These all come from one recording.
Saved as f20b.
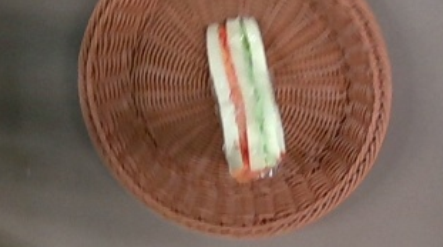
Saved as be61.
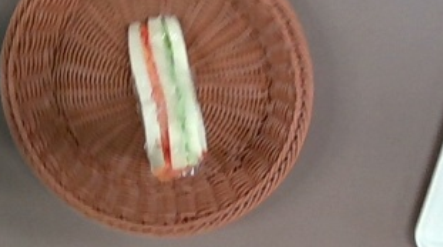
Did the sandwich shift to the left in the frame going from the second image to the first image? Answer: no
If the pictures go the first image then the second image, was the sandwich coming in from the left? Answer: no
